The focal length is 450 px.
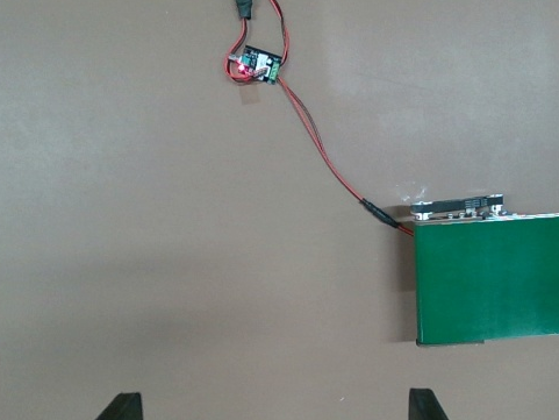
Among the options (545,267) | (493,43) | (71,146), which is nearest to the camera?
(545,267)

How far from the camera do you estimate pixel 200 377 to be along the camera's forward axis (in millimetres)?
629

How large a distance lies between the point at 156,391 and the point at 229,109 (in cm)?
40.2

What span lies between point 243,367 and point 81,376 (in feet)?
0.748

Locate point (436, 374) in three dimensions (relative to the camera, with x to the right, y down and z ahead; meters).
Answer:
(0.222, 0.232, 0.612)

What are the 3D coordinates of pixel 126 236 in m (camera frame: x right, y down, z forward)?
(-0.205, 0.036, 0.615)

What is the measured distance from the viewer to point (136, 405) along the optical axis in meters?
0.148

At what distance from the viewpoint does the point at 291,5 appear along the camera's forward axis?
0.576m

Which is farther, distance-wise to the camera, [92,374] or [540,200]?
[92,374]

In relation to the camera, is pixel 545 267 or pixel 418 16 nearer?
pixel 545 267

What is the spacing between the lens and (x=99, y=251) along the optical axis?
24.36 inches

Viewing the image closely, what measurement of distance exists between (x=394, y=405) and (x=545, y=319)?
0.237 m

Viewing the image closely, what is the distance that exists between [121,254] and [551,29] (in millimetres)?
633

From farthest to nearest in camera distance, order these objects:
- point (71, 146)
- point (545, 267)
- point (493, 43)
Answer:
1. point (71, 146)
2. point (493, 43)
3. point (545, 267)

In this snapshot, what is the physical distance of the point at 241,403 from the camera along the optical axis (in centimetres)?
63.0

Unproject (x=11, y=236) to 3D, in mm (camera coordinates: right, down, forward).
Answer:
(-360, 37, 623)

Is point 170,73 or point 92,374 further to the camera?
point 92,374

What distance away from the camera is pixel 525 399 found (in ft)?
1.998

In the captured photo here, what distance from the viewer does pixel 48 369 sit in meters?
0.638

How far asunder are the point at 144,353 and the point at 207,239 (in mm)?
185

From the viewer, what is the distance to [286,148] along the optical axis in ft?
1.948

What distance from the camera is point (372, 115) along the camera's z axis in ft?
1.916

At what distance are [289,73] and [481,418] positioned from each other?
0.549 meters
